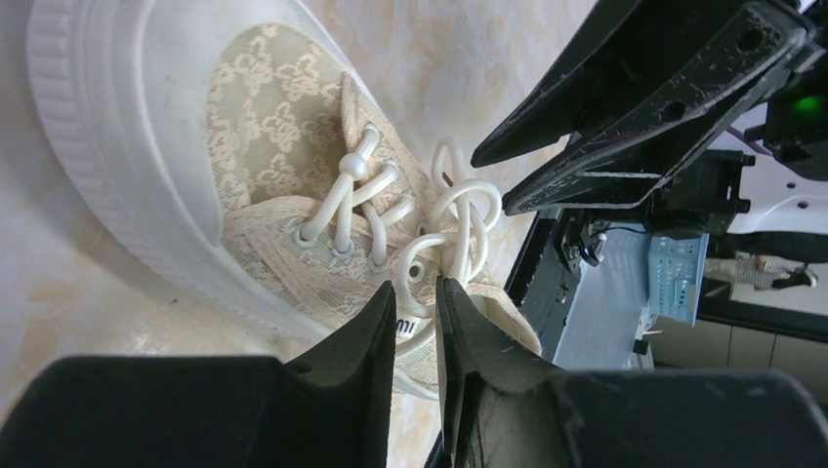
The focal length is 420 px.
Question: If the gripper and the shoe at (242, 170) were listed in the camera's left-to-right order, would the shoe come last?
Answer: no

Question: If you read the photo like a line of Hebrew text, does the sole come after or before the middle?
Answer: after

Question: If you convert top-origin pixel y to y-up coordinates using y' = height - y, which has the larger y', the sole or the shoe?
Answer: the sole

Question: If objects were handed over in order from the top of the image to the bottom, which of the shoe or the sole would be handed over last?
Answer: the shoe

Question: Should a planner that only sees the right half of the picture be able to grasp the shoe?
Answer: no

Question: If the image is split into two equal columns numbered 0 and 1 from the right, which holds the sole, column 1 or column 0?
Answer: column 1

